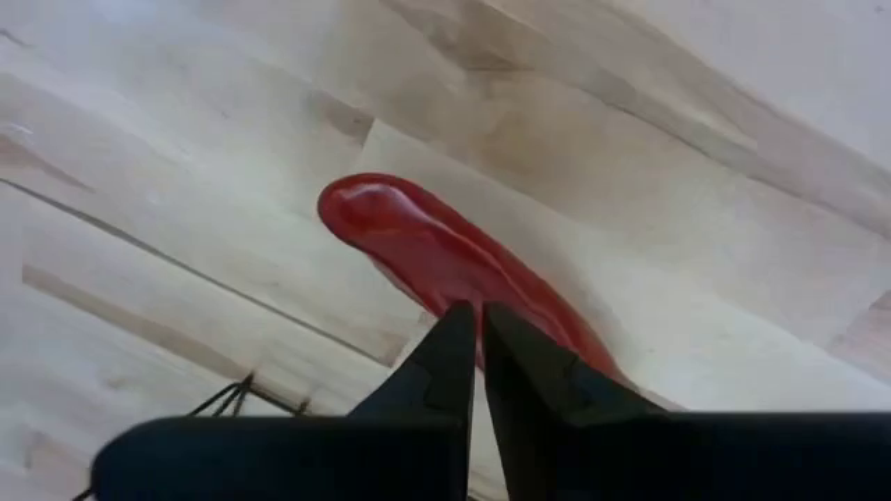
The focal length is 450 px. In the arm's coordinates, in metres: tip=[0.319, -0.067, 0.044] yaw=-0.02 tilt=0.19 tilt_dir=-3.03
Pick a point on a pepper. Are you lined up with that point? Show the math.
Pepper: pixel (416, 244)
Going straight down, the gripper lands at: (496, 270)
Offset right in the image ≈ -0.023 m
Offset up in the image ≈ 0.009 m
Image right, in the arm's axes = (cos(yaw), sin(yaw)) = (cos(-0.02), sin(-0.02)) = (1.000, -0.020)
Image up, in the arm's axes = (-sin(yaw), cos(yaw)) = (0.020, 1.000)
Move = offset right * image right + offset up * image up = -0.023 * (1.000, -0.020) + 0.009 * (0.020, 1.000) = (-0.023, 0.009) m
Target = tip + move = (0.319, -0.067) + (-0.023, 0.009) = (0.296, -0.058) m
Length of the move = sqrt((-0.023)^2 + 0.009^2) = 0.025 m
Lined up (within 0.02 m)? 0.025 >= 0.02, so no
